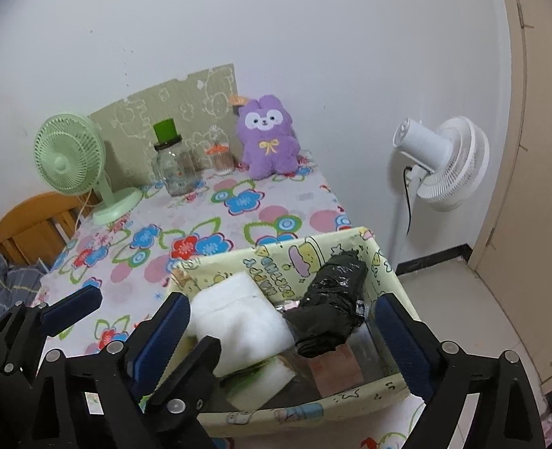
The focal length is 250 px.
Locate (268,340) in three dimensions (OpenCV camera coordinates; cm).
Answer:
(-0.6, 8.9, 17.5)

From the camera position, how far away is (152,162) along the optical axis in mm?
673

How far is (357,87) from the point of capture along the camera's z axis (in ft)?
1.988

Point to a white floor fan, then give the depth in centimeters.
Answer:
(448, 165), 52.2 centimeters

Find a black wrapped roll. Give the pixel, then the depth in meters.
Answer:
(333, 306), 0.168 meters

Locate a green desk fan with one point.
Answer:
(71,153)

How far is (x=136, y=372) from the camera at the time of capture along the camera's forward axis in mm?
62

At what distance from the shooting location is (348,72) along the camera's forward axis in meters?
0.579

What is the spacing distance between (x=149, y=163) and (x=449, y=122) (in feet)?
2.991

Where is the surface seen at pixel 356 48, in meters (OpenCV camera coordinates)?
(0.222, -0.494, 0.535)

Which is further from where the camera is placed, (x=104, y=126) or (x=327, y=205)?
(x=104, y=126)

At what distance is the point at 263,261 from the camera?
0.237 m

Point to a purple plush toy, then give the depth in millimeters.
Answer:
(268, 141), 551 millimeters

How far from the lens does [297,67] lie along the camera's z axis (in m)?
0.565

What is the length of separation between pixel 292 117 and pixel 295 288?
53.8cm

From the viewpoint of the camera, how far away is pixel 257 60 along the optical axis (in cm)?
54.6

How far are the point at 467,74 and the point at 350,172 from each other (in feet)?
1.985

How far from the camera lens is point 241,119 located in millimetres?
576

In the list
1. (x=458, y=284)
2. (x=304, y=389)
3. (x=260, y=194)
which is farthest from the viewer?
(x=458, y=284)

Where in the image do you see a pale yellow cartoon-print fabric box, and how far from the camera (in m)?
[284, 418], 0.110 m

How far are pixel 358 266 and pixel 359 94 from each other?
23.82 inches

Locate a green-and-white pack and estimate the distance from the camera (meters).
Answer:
(259, 384), 0.156 meters
